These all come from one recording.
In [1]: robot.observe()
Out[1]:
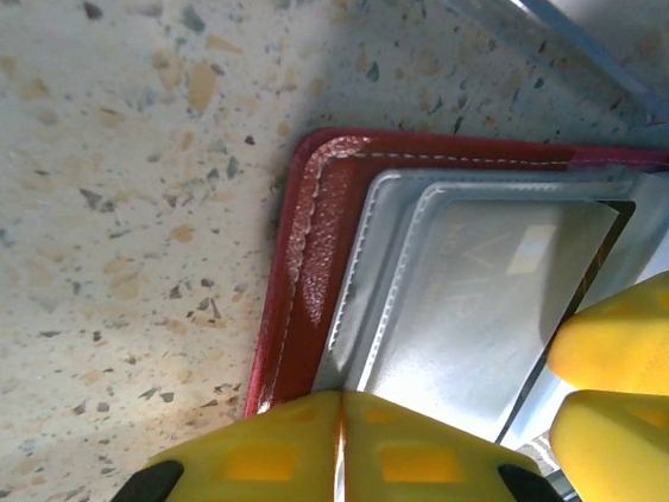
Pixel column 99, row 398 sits 71 millimeters from the camera.
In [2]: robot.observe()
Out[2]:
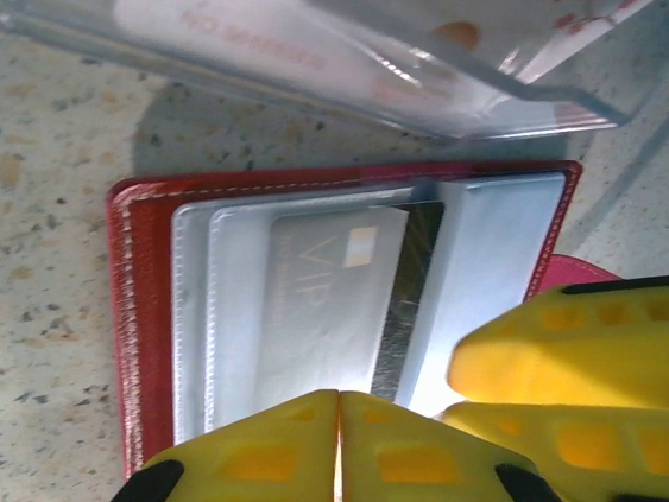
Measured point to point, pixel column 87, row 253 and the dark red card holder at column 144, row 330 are 20 millimeters apart.
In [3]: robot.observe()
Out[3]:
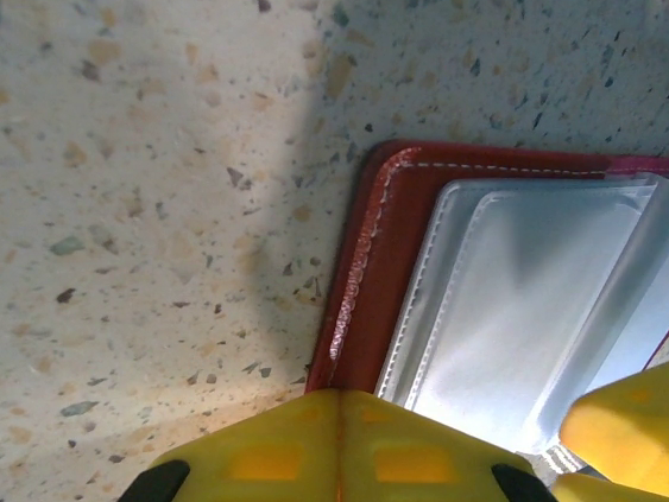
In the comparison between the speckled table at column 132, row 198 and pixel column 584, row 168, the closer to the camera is the speckled table at column 132, row 198.
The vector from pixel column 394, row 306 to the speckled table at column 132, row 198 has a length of 49 millimeters.
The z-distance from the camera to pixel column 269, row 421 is 75 millimeters.
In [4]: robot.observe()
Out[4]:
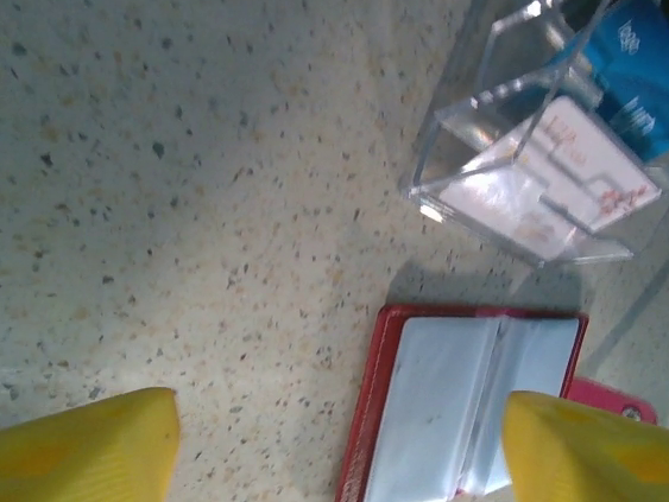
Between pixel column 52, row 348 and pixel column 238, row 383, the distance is 59 millimeters.
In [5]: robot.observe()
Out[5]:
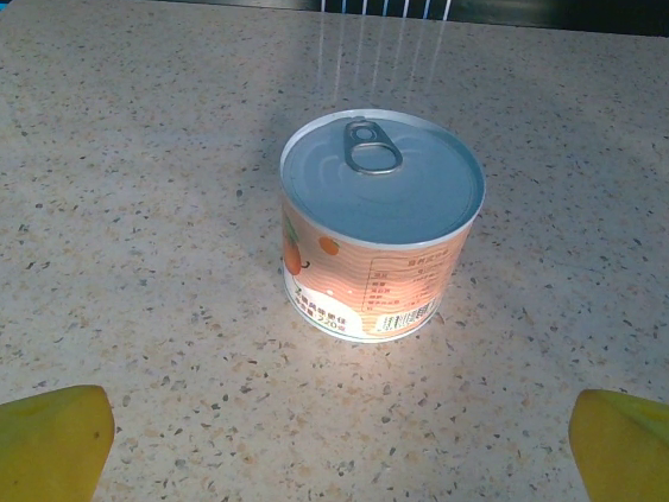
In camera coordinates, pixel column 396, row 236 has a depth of 151 millimeters.
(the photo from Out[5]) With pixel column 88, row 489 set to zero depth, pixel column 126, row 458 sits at 69 millimeters.
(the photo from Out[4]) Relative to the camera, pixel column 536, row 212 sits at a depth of 176 millimeters.
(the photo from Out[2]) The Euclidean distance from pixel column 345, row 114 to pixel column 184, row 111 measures 38 millimeters.
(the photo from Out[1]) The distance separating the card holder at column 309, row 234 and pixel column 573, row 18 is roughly 60 millimeters.
